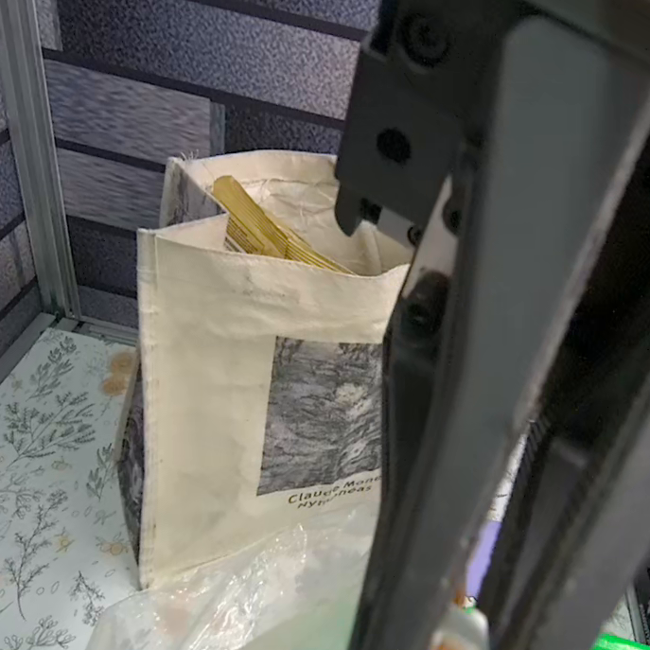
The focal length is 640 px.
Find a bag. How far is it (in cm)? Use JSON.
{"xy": [254, 416], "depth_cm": 50.1}
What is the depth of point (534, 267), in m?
0.080
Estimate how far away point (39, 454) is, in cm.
65.4
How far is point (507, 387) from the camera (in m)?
0.078
